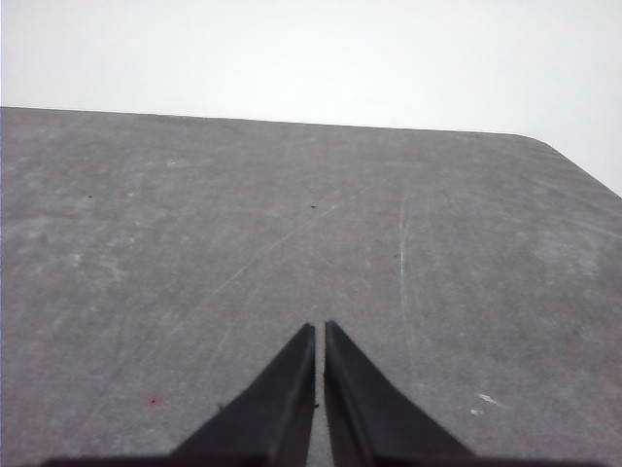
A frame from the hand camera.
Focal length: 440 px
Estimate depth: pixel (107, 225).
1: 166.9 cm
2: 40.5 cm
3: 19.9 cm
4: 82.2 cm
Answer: 2
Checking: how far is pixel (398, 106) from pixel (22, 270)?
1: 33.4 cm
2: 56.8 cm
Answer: 2
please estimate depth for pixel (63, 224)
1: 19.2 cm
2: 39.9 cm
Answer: 2
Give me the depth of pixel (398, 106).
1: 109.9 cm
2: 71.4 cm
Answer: 2
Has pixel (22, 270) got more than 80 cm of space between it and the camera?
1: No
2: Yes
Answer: 1
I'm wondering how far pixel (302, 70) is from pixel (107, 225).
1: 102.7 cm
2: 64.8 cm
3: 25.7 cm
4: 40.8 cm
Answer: 4
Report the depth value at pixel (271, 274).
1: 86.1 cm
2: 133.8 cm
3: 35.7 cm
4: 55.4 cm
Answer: 3
